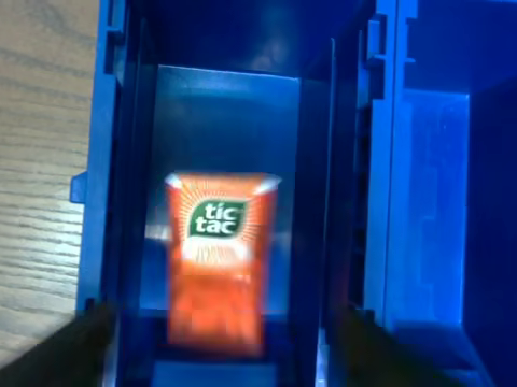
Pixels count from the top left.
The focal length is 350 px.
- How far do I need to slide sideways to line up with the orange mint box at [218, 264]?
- left: 0.4 cm
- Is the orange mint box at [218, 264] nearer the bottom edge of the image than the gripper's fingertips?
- no
